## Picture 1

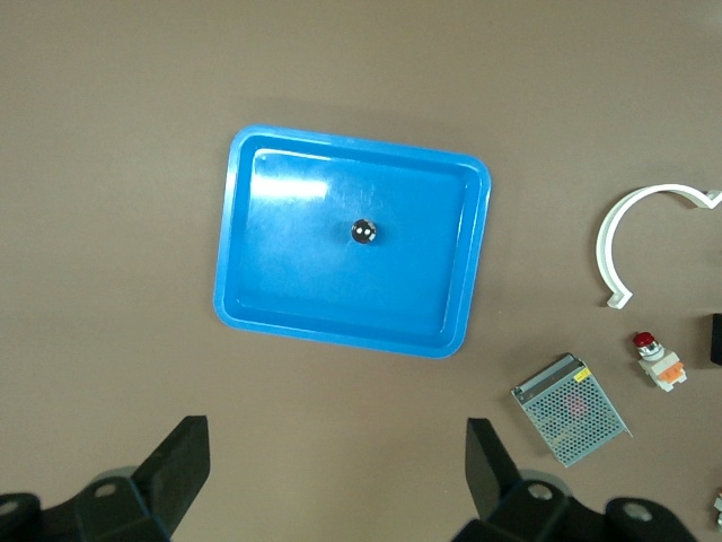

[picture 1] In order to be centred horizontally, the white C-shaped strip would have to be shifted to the left.
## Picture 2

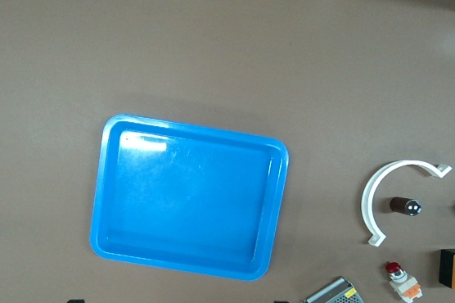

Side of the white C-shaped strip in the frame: right.
